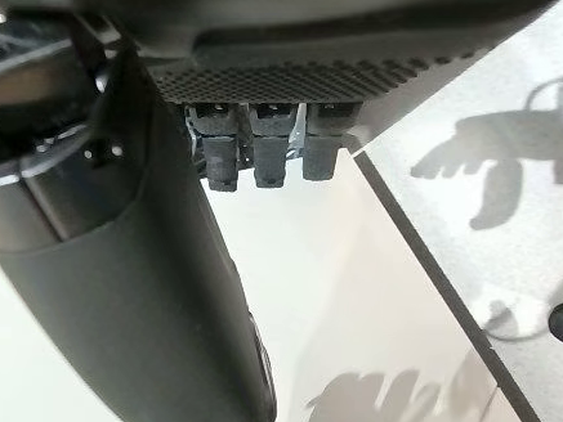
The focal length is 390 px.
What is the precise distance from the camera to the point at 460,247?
2.290 ft

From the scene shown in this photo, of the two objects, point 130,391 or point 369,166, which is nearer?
point 130,391

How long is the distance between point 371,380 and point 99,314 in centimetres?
47.1

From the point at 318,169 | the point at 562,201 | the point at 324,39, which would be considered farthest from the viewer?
the point at 562,201

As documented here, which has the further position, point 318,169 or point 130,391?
point 318,169

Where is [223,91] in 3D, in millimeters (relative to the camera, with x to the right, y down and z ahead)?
(-11, -22, 75)

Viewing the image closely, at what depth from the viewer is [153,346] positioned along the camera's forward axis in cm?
6.3

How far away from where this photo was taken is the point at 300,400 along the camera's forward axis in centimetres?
38.3

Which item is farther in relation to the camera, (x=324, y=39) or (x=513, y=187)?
(x=513, y=187)

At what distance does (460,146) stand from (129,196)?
72.0cm

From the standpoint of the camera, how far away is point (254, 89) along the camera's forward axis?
75 millimetres

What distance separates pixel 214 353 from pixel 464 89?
71.4 centimetres

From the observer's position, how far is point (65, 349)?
6.3cm

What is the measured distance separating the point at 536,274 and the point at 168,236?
0.721m

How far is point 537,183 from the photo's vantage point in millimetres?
639

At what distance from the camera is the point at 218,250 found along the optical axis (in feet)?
0.235

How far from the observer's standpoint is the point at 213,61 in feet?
0.204

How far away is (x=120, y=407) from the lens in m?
0.077

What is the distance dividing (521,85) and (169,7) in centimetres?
71.7

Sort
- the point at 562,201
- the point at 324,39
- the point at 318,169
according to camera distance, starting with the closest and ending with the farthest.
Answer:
the point at 324,39, the point at 318,169, the point at 562,201

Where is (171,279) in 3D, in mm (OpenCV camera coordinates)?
(-17, 11, 59)

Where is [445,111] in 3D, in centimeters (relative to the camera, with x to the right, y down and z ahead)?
(26.6, -16.2, 70.2)

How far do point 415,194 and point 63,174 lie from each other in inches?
29.02
